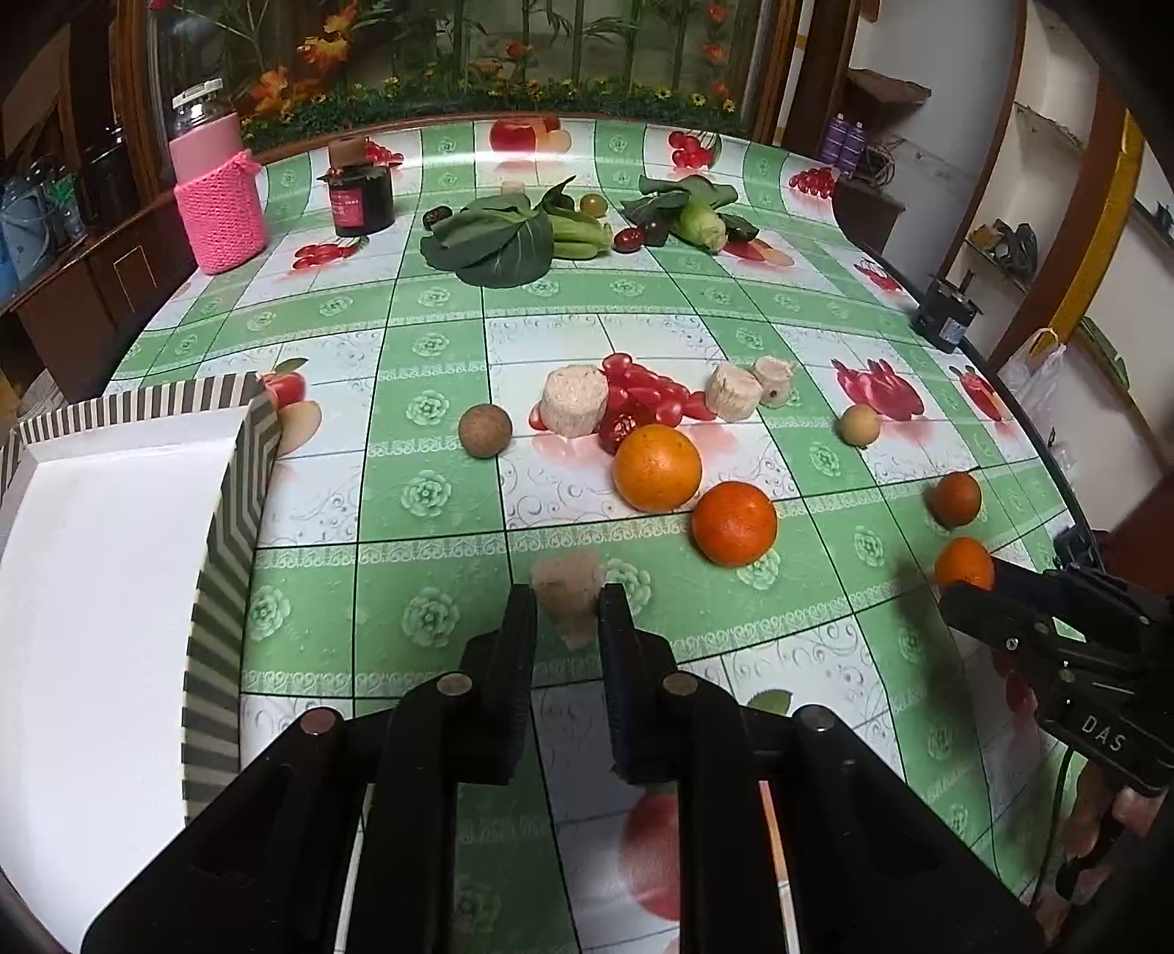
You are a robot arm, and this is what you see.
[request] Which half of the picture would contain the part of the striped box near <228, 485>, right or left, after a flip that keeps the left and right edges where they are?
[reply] left
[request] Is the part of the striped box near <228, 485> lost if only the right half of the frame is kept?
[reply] yes
